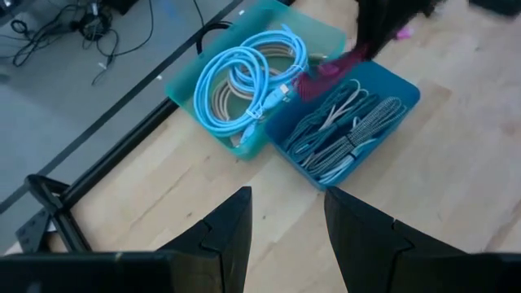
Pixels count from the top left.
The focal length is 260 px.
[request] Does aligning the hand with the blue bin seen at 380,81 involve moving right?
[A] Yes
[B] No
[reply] [A] Yes
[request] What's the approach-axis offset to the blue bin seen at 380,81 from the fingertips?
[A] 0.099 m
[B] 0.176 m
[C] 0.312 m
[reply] [C] 0.312 m
